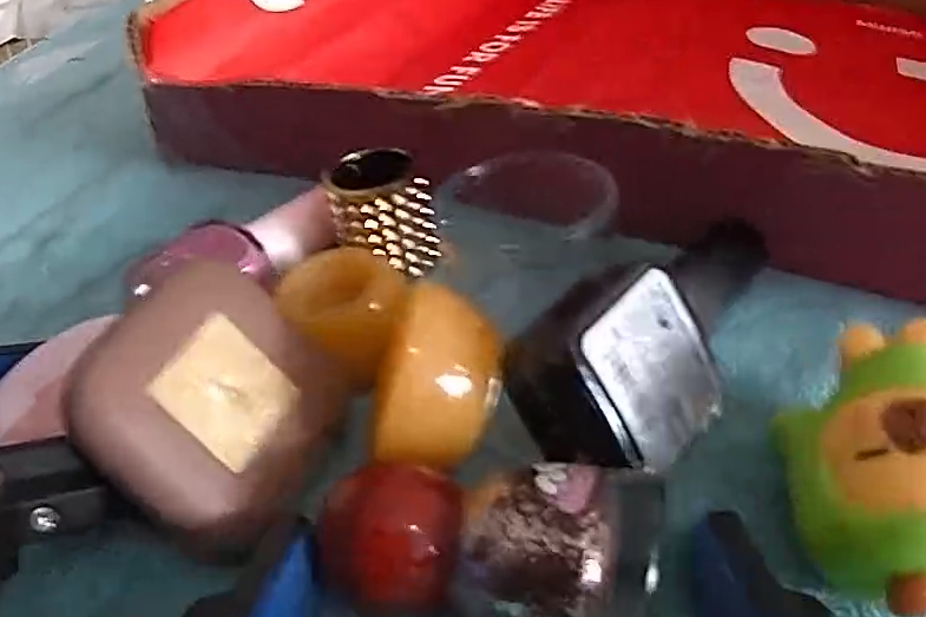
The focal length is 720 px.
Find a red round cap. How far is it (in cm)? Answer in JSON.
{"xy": [393, 539], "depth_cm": 10.4}
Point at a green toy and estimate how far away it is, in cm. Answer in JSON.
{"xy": [895, 468], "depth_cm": 9.6}
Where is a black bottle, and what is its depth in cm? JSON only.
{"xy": [618, 375], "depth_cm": 11.9}
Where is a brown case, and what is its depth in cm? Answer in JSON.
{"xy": [205, 411], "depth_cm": 12.0}
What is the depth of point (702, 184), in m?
0.160
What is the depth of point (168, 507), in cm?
11.1
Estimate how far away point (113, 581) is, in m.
0.124
